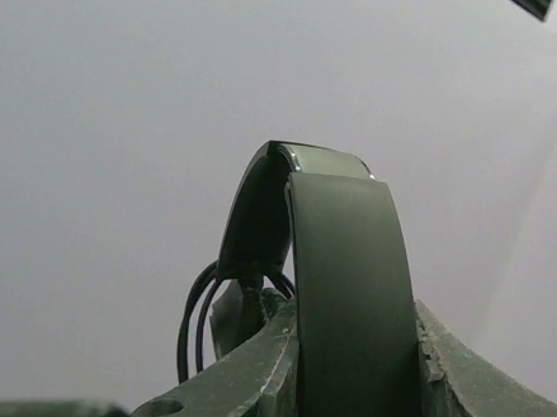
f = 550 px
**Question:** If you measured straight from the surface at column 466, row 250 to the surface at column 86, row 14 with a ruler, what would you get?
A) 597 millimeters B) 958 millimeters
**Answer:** A

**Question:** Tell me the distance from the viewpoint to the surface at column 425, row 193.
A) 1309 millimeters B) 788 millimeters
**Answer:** B

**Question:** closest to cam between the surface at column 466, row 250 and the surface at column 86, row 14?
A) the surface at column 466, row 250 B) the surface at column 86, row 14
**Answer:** B

